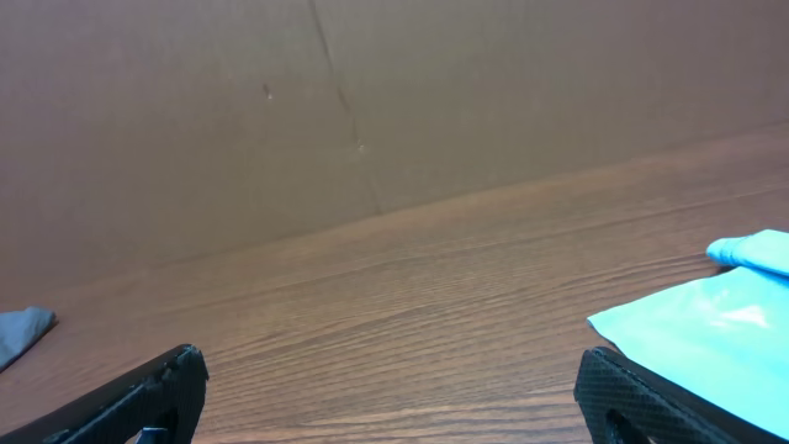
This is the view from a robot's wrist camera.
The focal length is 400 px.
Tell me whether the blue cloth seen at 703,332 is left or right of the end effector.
Right.

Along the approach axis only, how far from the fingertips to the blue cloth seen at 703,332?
0.159 metres.

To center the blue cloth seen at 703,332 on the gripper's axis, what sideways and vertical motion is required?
0.227 metres to the right / 0.124 metres down.

